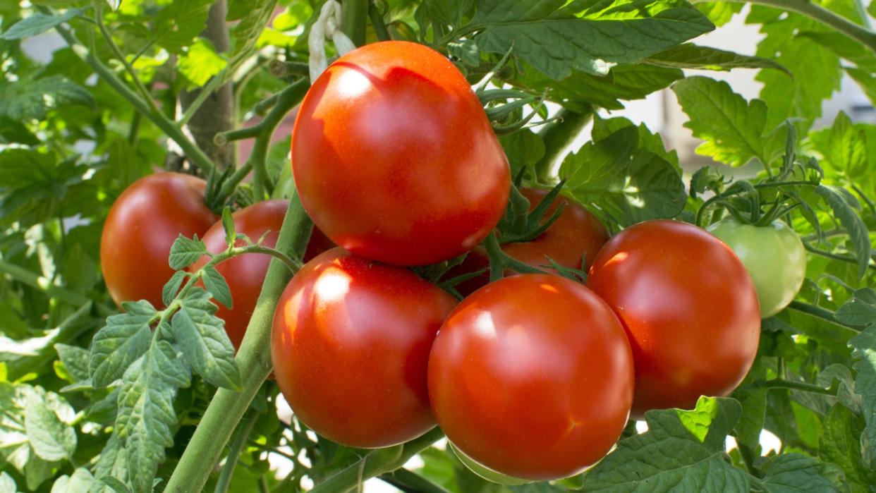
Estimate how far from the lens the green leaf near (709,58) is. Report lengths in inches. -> about 18.5 in
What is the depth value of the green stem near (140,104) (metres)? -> about 0.628 m
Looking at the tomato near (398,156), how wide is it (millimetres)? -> about 70 mm
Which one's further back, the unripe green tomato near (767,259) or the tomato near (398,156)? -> the unripe green tomato
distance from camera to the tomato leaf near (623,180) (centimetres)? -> about 49.4 cm
